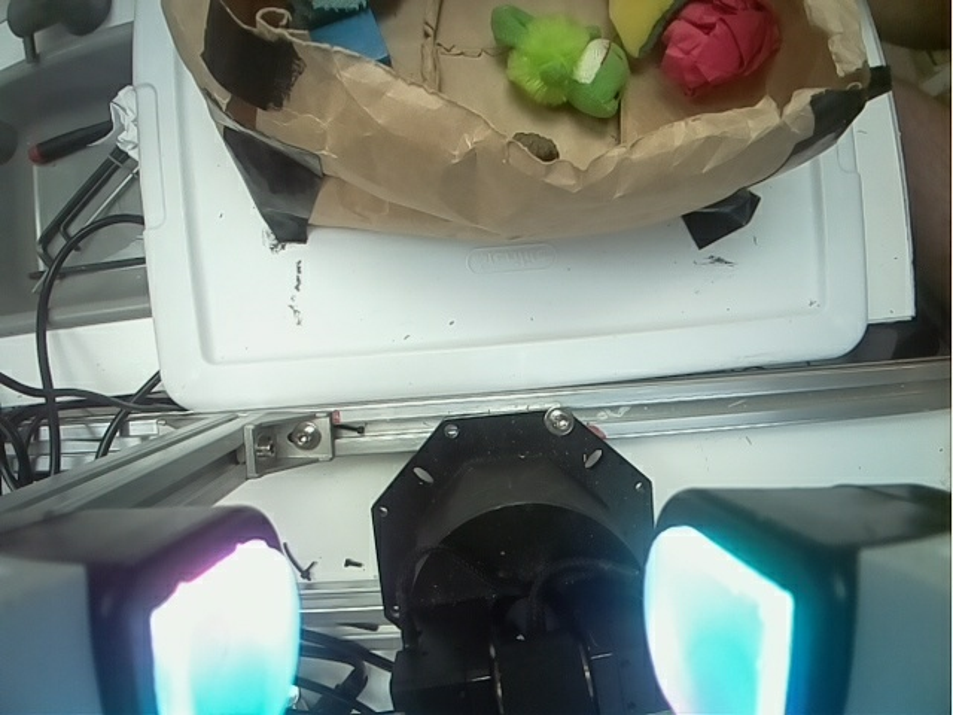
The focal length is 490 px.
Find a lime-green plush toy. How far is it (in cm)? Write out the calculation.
Location: (560, 60)
Opposite edges: (511, 50), (625, 77)
Span in the image = √((625 − 511)² + (77 − 50)²) = 117 px
Physical span ≈ 6.0 cm
Distance = focal length × physical span / span in the image = 490 × 6.0 / 117 = 25.1 cm
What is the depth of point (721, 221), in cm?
26.5
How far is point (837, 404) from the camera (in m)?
0.274
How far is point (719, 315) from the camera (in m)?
0.278
